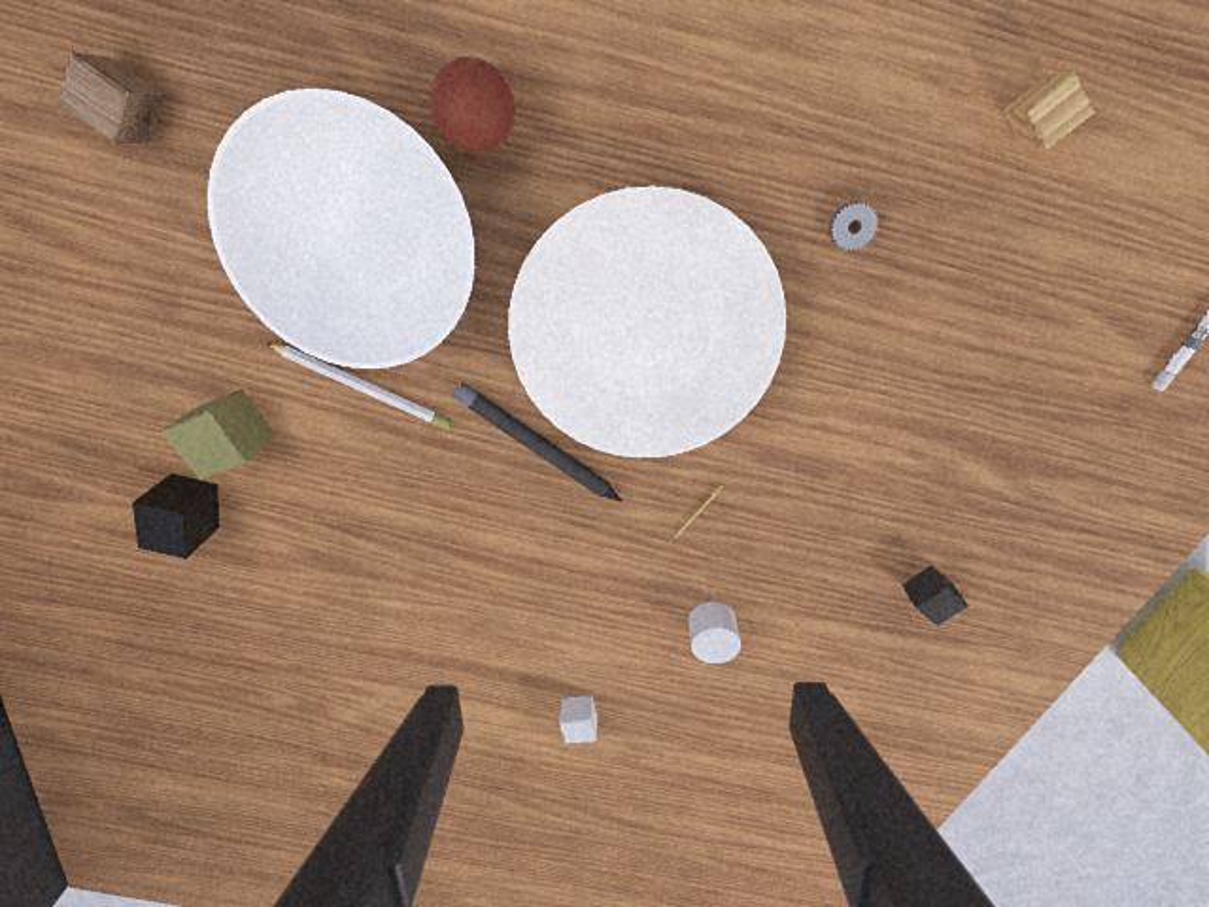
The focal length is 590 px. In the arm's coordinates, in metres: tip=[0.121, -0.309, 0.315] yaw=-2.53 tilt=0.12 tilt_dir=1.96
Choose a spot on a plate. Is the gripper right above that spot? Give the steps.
Plate: pixel (647, 322)
Where the gripper would land: (629, 312)
Gap right in the picture ≈ 0.010 m
Gap up in the picture ≈ -0.006 m
Picture right, in the arm's axes = (cos(yaw), sin(yaw)) = (cos(-2.53), sin(-2.53)) = (-0.819, -0.574)
Picture up, in the arm's axes = (-sin(yaw), cos(yaw)) = (0.574, -0.819)
Move = gap right * picture right + gap up * picture up = 0.010 * (-0.819, -0.574) + (-0.006) * (0.574, -0.819) = (-0.012, -0.001) m
New position = tip + move = (0.121, -0.309) + (-0.012, -0.001) = (0.109, -0.310) m
Distance to move = sqrt((-0.012)^2 + (-0.001)^2) = 0.012 m
Lined up (within 0.02 m)? 0.012 < 0.02, so yes
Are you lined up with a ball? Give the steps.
Ball: pixel (473, 104)
Where the gripper would land: (629, 312)
Gap right in the picture ≈ -0.074 m
Gap up in the picture ≈ 0.112 m
Picture right, in the arm's axes = (cos(yaw), sin(yaw)) = (cos(-2.53), sin(-2.53)) = (-0.819, -0.574)
Picture up, in the arm's axes = (-sin(yaw), cos(yaw)) = (0.574, -0.819)
Move = gap right * picture right + gap up * picture up = -0.074 * (-0.819, -0.574) + 0.112 * (0.574, -0.819) = (0.125, -0.049) m
New position = tip + move = (0.121, -0.309) + (0.125, -0.049) = (0.246, -0.358) m
Distance to move = sqrt(0.125^2 + (-0.049)^2) = 0.134 m
Lined up (within 0.02 m)? 0.134 >= 0.02, so no
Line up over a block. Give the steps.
Block: pixel (1049, 110)
Where the gripper would land: (629, 312)
Gap right in the picture ≈ 0.207 m
Gap up in the picture ≈ 0.102 m
Picture right, in the arm's axes = (cos(yaw), sin(yaw)) = (cos(-2.53), sin(-2.53)) = (-0.819, -0.574)
Picture up, in the arm's axes = (-sin(yaw), cos(yaw)) = (0.574, -0.819)
Move = gap right * picture right + gap up * picture up = 0.207 * (-0.819, -0.574) + 0.102 * (0.574, -0.819) = (-0.111, -0.202) m
New position = tip + move = (0.121, -0.309) + (-0.111, -0.202) = (0.010, -0.511) m
Distance to move = sqrt((-0.111)^2 + (-0.202)^2) = 0.230 m
Lined up already (within 0.02 m)? 0.230 >= 0.02, so no
